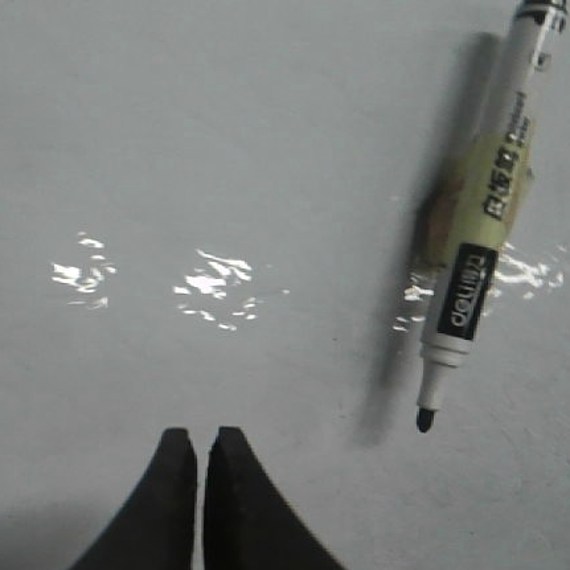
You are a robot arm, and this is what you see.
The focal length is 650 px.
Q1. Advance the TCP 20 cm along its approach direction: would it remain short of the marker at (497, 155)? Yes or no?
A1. no

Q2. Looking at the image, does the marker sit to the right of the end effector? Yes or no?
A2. yes

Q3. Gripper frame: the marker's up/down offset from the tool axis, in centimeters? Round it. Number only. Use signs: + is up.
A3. 4

